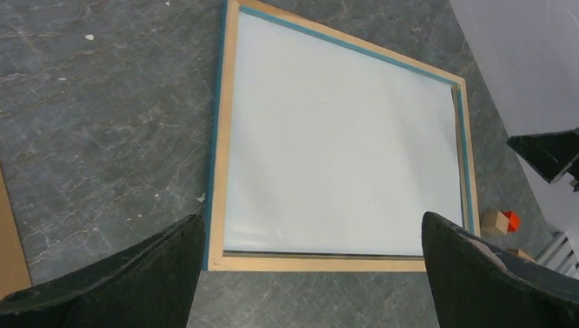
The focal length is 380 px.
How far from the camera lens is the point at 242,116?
46.1cm

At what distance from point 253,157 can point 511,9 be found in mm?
573

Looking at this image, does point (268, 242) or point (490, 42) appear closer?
point (268, 242)

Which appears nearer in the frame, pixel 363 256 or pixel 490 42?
pixel 363 256

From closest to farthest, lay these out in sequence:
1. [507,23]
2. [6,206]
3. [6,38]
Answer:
[6,206]
[6,38]
[507,23]

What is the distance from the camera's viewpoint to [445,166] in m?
0.606

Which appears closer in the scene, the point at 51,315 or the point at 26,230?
the point at 51,315

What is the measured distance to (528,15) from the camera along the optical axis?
0.651 meters

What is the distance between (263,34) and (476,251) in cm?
45.3

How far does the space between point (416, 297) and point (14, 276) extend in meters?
0.466

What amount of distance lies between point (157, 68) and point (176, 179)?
0.127 meters

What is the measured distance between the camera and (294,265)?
1.413 feet

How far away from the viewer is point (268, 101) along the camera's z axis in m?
0.481

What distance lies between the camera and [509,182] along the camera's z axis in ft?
2.233

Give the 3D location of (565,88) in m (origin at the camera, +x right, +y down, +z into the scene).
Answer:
(0.495, -0.136, 0.638)

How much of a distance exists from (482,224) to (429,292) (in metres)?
0.170

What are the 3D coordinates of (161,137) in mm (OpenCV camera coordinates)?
(-137, -28, 415)

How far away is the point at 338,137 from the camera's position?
0.520m

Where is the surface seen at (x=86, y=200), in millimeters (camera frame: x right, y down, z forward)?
(-193, 35, 370)

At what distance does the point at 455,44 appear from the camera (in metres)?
0.700

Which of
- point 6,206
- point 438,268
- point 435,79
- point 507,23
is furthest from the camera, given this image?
point 507,23

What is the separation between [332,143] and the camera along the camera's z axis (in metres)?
0.513

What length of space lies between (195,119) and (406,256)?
1.123 feet
